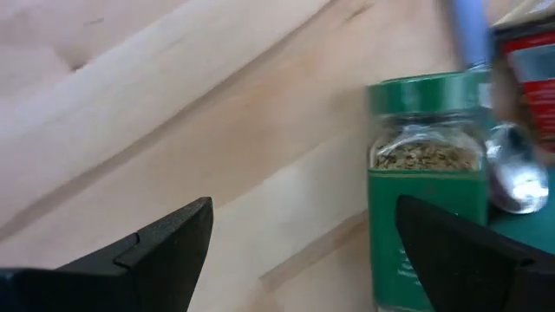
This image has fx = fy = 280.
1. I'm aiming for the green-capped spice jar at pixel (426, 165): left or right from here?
right
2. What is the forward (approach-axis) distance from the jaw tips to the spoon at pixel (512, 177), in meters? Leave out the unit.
0.017
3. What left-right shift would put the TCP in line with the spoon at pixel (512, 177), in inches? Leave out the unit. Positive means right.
3.6
